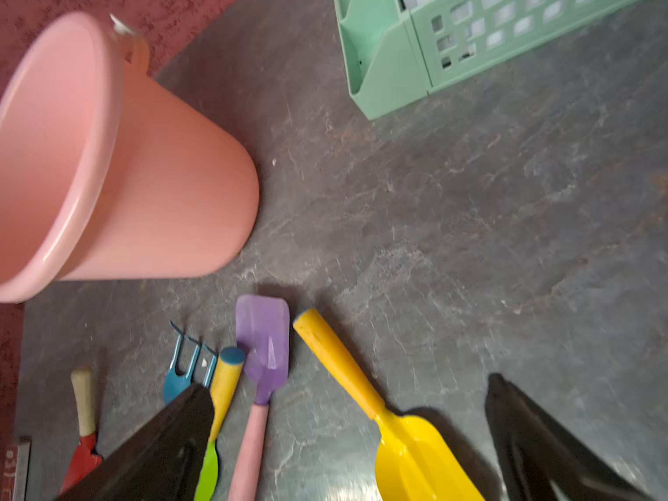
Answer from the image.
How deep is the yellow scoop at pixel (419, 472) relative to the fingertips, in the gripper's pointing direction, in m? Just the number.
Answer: 0.067
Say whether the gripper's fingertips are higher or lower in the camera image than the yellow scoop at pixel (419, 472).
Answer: higher
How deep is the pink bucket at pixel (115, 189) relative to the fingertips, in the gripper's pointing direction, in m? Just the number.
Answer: 0.127
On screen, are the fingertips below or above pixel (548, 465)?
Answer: above
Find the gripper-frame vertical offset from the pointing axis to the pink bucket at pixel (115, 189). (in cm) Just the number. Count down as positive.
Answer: -2.3
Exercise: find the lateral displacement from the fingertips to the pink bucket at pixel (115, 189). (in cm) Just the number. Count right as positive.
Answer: -15.8
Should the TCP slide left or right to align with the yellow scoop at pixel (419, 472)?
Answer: right
